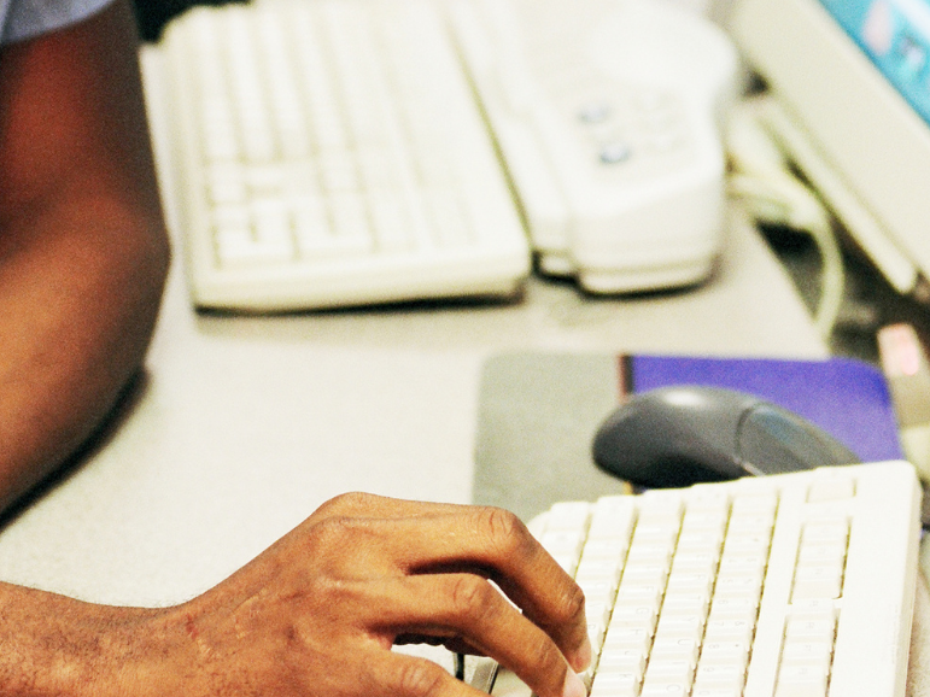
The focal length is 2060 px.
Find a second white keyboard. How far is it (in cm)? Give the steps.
Position in the image: (337, 158)
Endpoints: (163, 50), (525, 274)
Size in pixels = sqrt((525 - 163)^2 + (274 - 50)^2) = 426 px
Real size: about 21.1 cm
Depth = focal length * real size / size in pixels = 2060 * 21.1 / 426 = 102.0 cm
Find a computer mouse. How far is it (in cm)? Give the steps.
Position in the image: (708, 438)
Endpoints: (595, 435), (861, 460)
Size in pixels = sqrt((861 - 595)^2 + (460 - 435)^2) = 267 px
Real size: about 10.5 cm
Depth = focal length * real size / size in pixels = 2060 * 10.5 / 267 = 81.0 cm
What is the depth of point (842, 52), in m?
1.002
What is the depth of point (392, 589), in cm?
65.7
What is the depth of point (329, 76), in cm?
109.2
